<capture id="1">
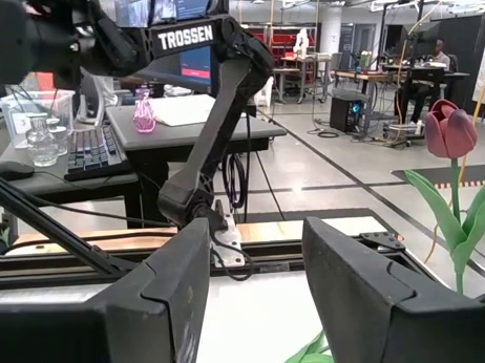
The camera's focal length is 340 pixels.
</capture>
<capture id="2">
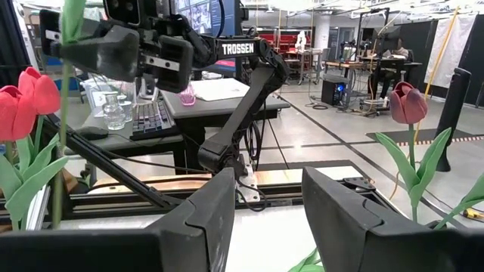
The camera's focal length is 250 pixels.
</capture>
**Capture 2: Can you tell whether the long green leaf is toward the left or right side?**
Left

